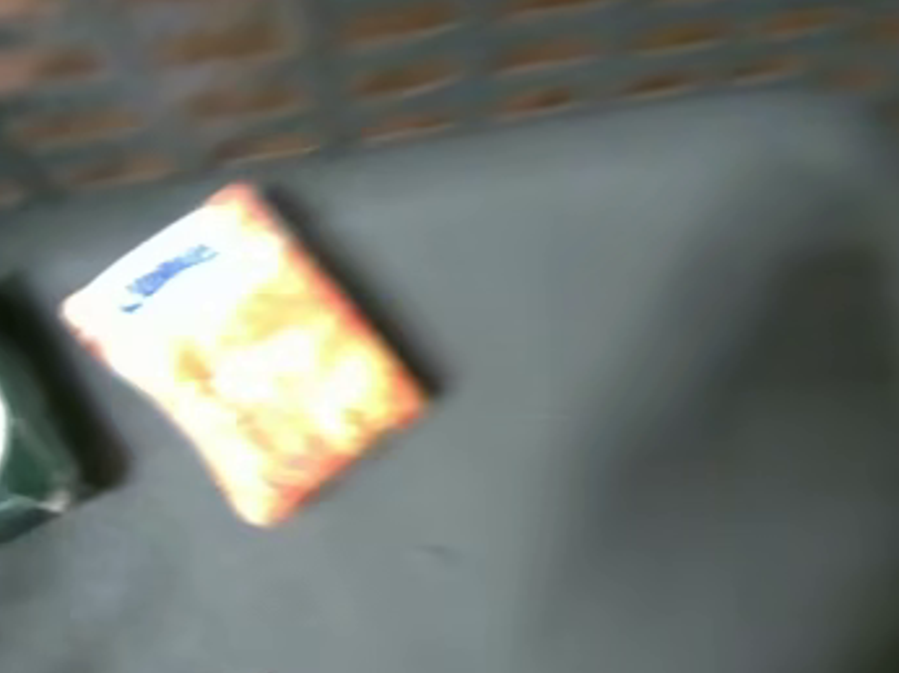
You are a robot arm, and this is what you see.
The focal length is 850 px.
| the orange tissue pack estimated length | 7.3 cm. |
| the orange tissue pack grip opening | 5.2 cm. |
